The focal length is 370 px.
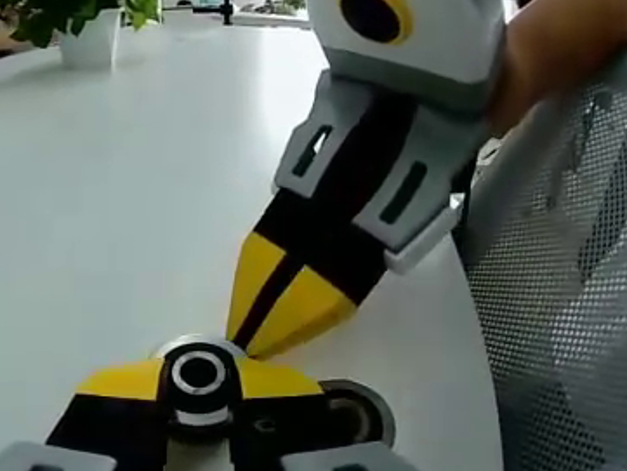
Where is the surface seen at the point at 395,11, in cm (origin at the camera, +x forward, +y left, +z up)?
(10.0, -3.1, 6.9)

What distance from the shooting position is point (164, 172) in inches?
10.75

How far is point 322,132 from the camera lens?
155 millimetres

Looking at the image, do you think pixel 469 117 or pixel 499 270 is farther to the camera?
pixel 499 270

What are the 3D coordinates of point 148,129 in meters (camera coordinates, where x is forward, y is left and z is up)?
(0.347, 0.172, 0.112)

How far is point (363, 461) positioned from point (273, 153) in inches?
11.79

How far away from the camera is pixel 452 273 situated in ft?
0.743

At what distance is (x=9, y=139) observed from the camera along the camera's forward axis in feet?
0.943

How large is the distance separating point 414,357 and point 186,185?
0.199 m

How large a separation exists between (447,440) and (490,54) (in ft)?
0.484

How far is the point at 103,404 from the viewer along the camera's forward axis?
0.073 metres

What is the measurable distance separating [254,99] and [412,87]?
0.386m

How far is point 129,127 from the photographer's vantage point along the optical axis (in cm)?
34.4

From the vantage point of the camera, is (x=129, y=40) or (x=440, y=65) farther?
(x=129, y=40)

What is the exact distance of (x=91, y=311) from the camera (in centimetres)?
15.1

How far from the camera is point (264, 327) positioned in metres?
0.134

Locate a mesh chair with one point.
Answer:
(612,327)

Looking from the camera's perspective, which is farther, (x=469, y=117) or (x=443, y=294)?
(x=443, y=294)
